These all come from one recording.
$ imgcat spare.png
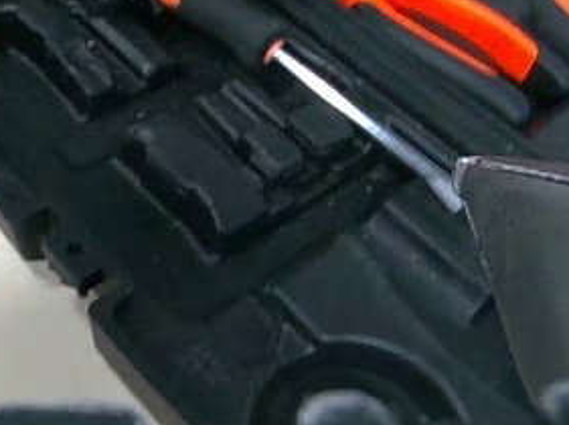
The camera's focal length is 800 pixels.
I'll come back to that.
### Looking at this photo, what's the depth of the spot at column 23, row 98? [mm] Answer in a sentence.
The distance between the lens and the spot at column 23, row 98 is 273 millimetres.

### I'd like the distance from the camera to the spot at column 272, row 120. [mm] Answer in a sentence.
The camera sees the spot at column 272, row 120 at a depth of 275 millimetres.

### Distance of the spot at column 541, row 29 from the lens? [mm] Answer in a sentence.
In this image, the depth of the spot at column 541, row 29 is roughly 321 millimetres.

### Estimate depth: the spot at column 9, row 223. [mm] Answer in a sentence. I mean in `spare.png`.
The spot at column 9, row 223 has a depth from the camera of 226 millimetres.

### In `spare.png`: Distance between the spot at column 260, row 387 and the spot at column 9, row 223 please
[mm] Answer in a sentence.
The straight-line distance between the spot at column 260, row 387 and the spot at column 9, row 223 is 86 millimetres.

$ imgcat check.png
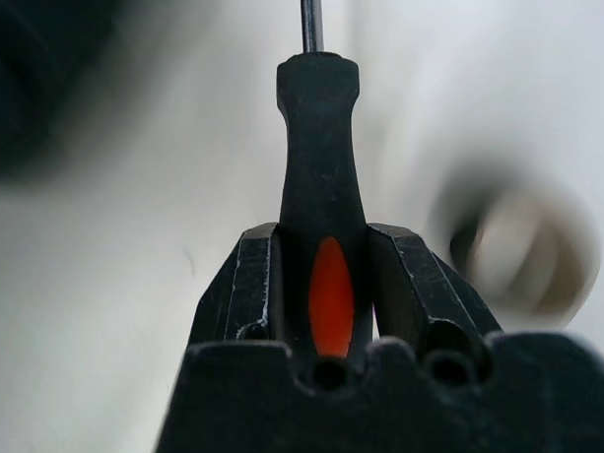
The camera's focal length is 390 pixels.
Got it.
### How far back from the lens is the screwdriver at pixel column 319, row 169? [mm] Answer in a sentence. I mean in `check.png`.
Along the camera's viewing axis, the screwdriver at pixel column 319, row 169 is 94 millimetres out.

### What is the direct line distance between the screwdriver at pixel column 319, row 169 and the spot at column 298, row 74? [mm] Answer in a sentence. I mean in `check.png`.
Between the screwdriver at pixel column 319, row 169 and the spot at column 298, row 74, the distance is 25 millimetres.

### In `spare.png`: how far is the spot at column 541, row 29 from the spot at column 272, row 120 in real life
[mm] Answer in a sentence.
The Euclidean distance from the spot at column 272, row 120 to the spot at column 541, row 29 measures 119 millimetres.

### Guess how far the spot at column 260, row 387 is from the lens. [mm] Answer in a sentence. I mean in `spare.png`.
The depth of the spot at column 260, row 387 is 215 millimetres.

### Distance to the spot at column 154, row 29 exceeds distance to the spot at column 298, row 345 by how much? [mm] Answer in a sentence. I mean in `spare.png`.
The camera's distance to the spot at column 154, row 29 is greater than its distance to the spot at column 298, row 345 by 76 millimetres.

